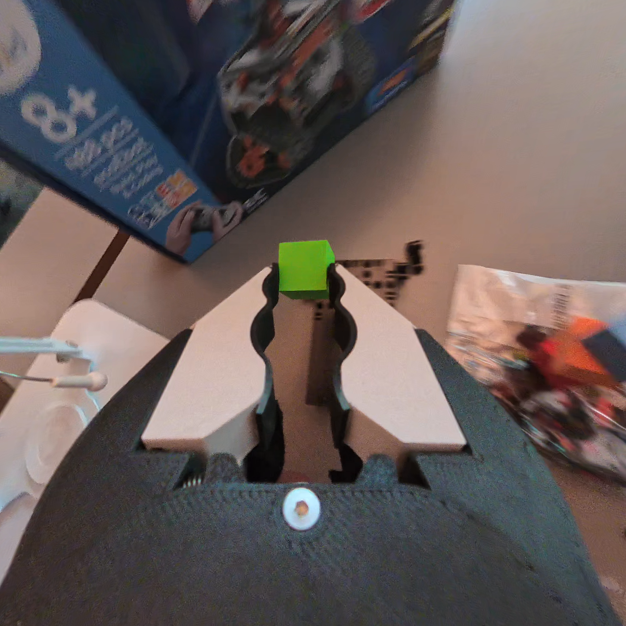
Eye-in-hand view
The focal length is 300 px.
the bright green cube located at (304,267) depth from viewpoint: 5.8 in
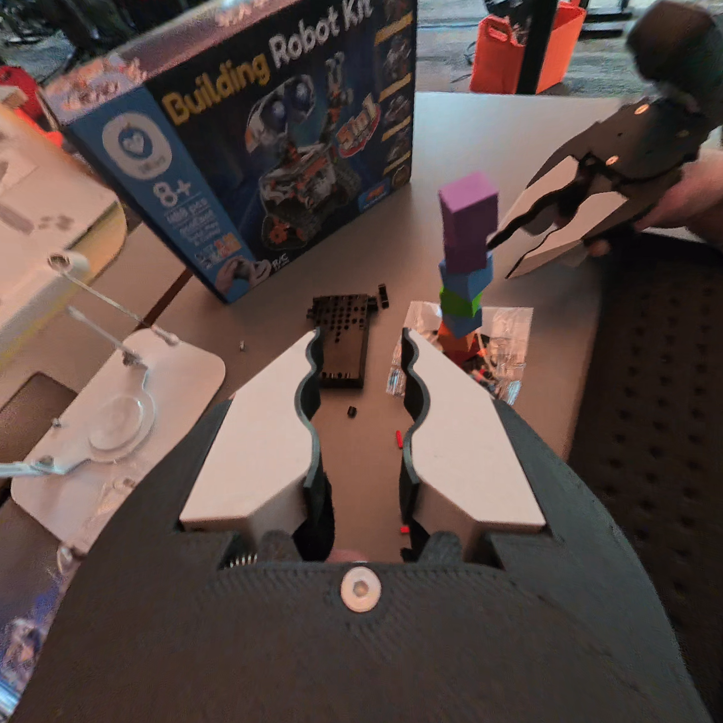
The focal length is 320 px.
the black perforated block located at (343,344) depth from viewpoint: 13.2 in
